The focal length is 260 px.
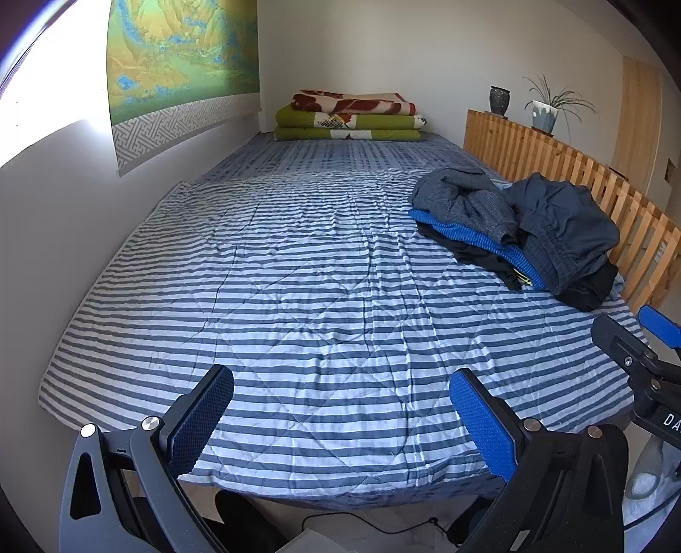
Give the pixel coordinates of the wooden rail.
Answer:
(596,187)

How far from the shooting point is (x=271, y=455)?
0.23m

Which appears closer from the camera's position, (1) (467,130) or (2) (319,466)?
(2) (319,466)

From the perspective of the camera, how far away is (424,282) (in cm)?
43.1

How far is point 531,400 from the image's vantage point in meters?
0.26

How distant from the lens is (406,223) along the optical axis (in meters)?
0.57

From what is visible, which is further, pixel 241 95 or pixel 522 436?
pixel 241 95

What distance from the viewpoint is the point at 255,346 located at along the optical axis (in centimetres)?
34.3

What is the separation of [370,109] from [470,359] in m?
1.42

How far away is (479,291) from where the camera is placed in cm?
41.5

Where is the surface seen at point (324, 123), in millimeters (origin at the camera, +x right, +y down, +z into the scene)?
(-94, -930, 1265)

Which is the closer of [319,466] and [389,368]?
[319,466]

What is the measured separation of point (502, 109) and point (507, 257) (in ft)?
4.02

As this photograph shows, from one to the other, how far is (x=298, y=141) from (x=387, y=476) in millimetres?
1549

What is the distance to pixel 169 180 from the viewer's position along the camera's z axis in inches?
29.61

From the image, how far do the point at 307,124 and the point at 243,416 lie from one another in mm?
1480

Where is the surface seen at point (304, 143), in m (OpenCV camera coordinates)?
(-0.200, -0.814, 1.290)

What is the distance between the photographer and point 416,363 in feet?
1.03
